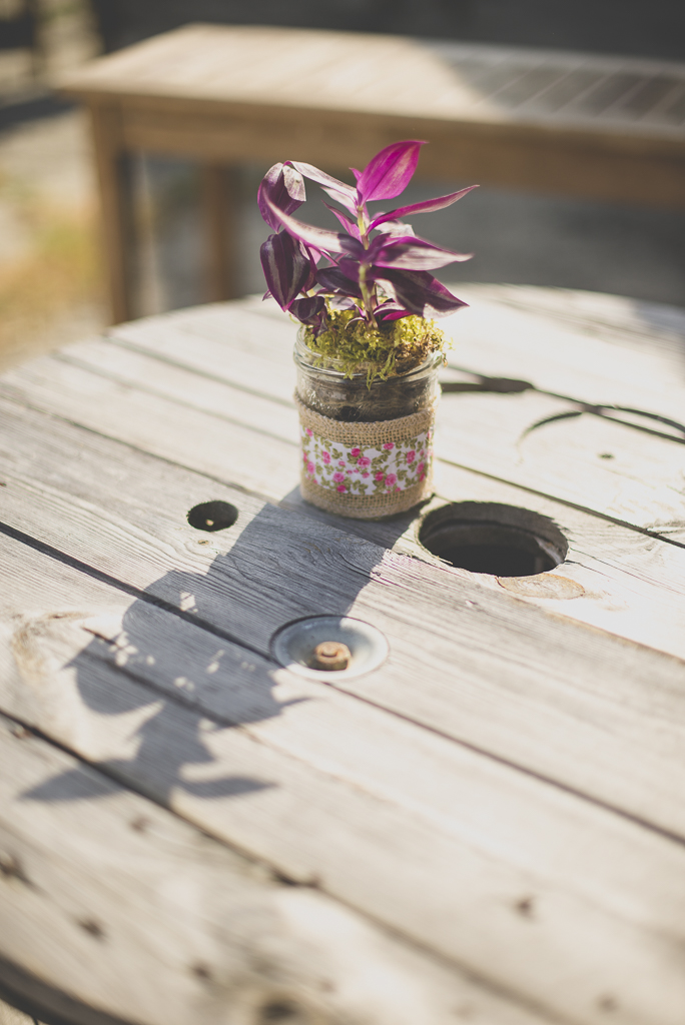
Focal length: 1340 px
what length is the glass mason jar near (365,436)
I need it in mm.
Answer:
About 113mm
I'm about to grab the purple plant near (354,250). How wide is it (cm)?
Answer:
About 10.7cm
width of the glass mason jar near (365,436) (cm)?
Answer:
About 7.8cm
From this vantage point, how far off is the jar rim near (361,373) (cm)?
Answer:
About 71.5cm
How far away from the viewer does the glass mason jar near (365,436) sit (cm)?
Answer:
About 72.8cm
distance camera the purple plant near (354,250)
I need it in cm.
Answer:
About 66.8cm
